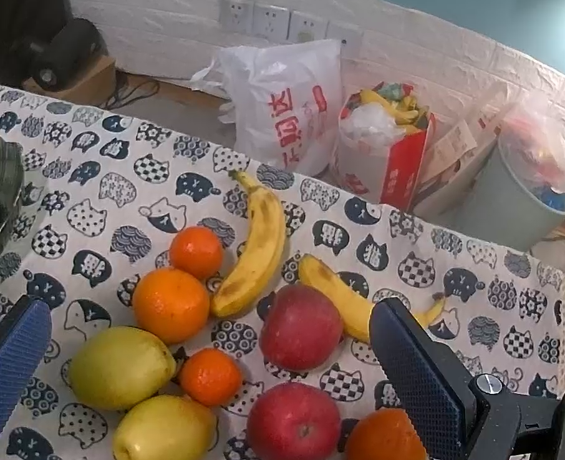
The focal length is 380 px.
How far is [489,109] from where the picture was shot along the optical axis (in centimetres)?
72.5

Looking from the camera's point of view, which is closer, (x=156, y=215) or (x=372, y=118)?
(x=156, y=215)

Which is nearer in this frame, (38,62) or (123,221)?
(123,221)

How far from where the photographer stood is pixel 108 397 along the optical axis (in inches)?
9.31

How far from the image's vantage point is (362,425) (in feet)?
0.897

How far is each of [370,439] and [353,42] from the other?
0.766 meters

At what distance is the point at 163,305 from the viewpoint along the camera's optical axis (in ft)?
0.941

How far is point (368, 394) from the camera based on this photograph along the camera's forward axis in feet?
1.058

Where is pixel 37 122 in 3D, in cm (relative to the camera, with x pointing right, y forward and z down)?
(-32.2, 42.1, -14.1)

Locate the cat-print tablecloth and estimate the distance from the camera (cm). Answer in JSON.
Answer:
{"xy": [164, 190], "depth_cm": 39.5}

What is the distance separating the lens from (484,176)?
0.743 metres

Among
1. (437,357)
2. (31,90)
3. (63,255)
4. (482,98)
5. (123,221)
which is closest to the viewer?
(437,357)

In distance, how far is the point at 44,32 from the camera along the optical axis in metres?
0.829

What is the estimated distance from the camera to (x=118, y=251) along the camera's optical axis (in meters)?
0.350

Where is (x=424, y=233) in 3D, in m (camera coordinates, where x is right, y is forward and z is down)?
(0.153, 0.393, 0.006)

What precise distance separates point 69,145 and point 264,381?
1.151 feet

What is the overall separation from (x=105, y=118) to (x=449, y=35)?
0.687 m

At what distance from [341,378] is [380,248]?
0.139 meters
